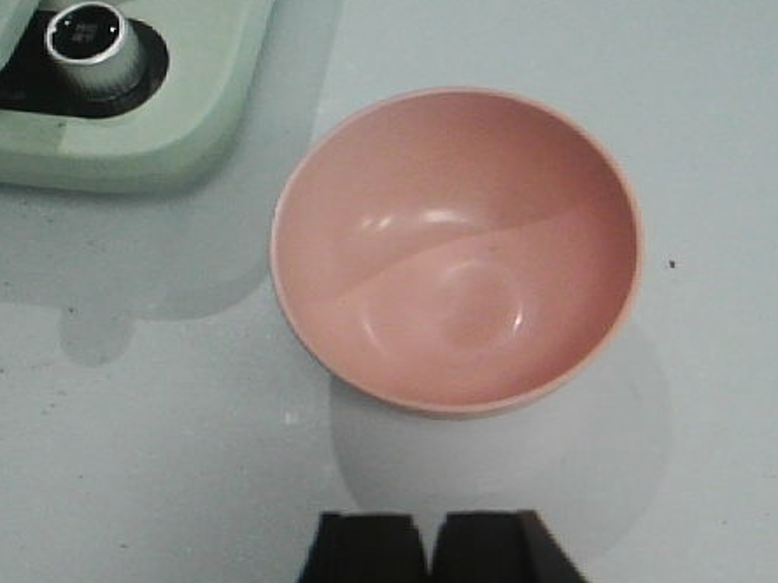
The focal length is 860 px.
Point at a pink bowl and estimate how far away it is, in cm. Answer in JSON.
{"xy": [456, 238], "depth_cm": 36.0}
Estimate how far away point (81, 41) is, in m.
0.327
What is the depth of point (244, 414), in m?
0.352
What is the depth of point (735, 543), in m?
0.323
